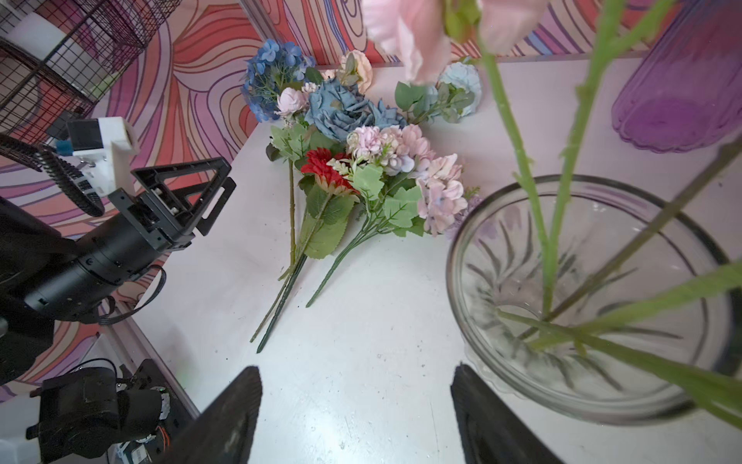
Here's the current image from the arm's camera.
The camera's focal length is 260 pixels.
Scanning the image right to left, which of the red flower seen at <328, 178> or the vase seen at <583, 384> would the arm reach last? The red flower.
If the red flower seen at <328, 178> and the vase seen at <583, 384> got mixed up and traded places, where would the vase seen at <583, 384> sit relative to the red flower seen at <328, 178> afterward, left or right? Left.
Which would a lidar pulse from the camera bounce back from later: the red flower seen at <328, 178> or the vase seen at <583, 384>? The red flower.
